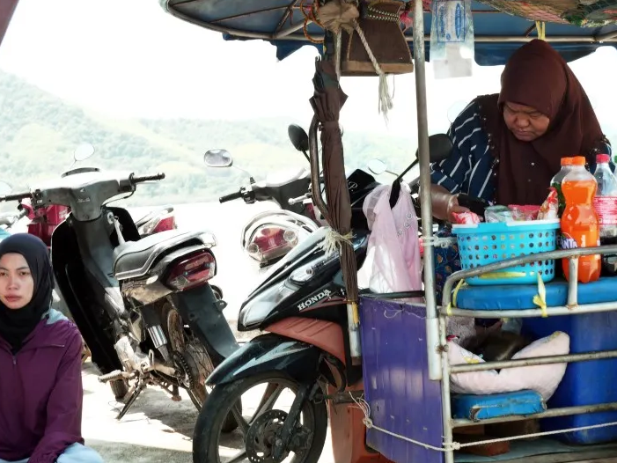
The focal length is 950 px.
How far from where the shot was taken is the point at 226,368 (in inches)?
141

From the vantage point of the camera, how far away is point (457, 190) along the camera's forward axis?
12.9ft

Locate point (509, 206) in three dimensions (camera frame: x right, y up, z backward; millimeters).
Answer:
(698, 87, -3315)

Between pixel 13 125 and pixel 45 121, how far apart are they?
1208 mm

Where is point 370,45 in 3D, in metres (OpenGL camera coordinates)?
(0.24, 0.73, -3.72)

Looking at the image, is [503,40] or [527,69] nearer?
[527,69]

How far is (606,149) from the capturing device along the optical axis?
3.85 metres

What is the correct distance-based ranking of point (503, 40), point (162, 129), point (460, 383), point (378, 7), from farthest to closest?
point (162, 129) > point (503, 40) > point (378, 7) > point (460, 383)

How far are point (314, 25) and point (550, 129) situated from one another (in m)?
1.30

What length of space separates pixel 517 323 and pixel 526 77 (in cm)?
96

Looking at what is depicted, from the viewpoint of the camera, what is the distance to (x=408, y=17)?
393 cm

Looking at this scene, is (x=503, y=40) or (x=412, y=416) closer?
(x=412, y=416)

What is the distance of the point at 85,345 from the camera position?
599 centimetres

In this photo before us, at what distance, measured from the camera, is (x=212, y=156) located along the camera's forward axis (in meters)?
5.33

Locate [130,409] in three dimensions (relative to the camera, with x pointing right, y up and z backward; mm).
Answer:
(-1058, -1061, -5677)

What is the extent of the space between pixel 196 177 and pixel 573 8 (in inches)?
1076

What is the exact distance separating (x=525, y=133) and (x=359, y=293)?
3.03 ft

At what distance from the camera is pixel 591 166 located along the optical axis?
379 centimetres

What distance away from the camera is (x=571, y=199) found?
3.13m

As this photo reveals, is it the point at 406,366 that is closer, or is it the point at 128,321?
the point at 406,366

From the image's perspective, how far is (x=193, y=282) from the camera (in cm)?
463

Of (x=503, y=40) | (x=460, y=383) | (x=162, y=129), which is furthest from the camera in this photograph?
(x=162, y=129)

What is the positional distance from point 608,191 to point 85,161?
12.6 feet
